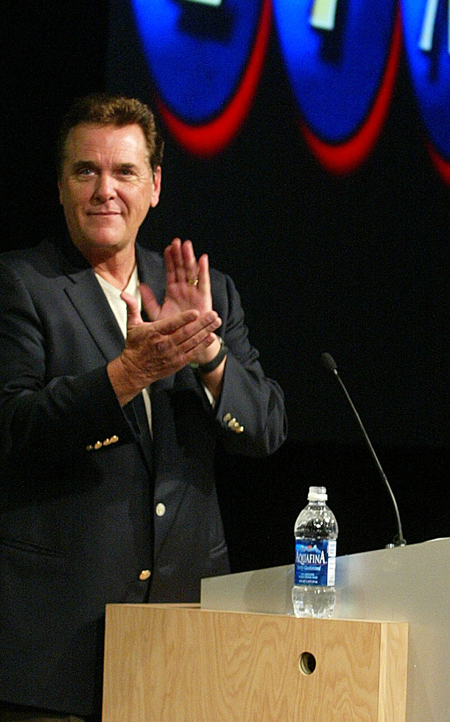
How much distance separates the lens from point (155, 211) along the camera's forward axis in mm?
9218

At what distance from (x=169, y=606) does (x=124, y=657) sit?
115 millimetres

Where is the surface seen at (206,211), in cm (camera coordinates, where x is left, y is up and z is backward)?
(5, 37, -936)

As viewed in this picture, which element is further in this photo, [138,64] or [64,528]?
[138,64]

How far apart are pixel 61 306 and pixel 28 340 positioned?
4.4 inches

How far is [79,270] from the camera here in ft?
21.3

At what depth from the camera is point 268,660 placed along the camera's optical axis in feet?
18.6

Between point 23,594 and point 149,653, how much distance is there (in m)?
0.29

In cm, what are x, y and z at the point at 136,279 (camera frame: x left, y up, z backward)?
(16, 14, -660)

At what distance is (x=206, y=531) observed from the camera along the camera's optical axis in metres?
6.46

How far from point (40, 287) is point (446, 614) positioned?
1218 millimetres

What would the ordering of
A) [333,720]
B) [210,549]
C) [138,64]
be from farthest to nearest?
[138,64]
[210,549]
[333,720]

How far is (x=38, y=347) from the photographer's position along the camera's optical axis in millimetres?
6277

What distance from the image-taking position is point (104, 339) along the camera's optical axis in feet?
20.9

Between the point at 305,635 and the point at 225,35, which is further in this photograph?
the point at 225,35

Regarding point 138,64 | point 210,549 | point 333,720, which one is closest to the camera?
point 333,720

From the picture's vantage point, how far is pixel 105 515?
621 cm

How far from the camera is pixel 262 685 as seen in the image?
5.68 metres

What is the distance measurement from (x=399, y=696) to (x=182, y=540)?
37.0 inches

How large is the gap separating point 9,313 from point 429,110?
13.9 ft

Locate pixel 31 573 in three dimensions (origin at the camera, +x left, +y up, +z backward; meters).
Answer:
(0.32, -0.35, -6.18)

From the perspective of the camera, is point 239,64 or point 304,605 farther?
point 239,64

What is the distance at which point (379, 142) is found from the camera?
1015cm
